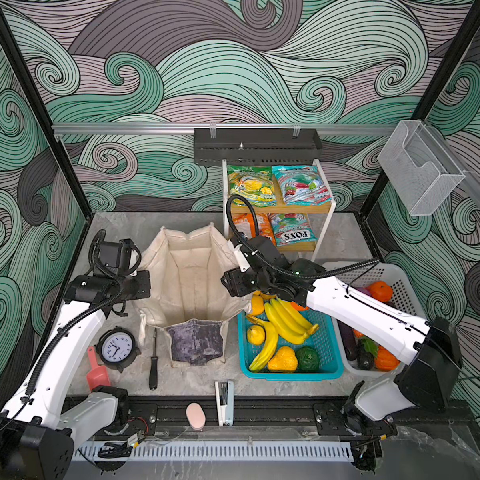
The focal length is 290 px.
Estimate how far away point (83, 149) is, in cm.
104.8
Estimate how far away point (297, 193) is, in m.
0.775
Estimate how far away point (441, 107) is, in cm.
85.9
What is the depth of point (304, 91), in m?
0.894
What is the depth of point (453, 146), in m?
0.820
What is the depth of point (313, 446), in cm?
71.6
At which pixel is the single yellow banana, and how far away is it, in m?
(271, 339), 0.832 m
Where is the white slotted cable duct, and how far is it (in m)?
(338, 451), 0.713 m
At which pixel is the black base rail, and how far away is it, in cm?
(157, 417), 76.0 cm
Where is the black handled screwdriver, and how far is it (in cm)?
(154, 360), 84.2 cm
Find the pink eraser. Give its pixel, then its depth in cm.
(196, 415), 74.2 cm
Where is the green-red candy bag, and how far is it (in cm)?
(299, 185), 78.9 cm
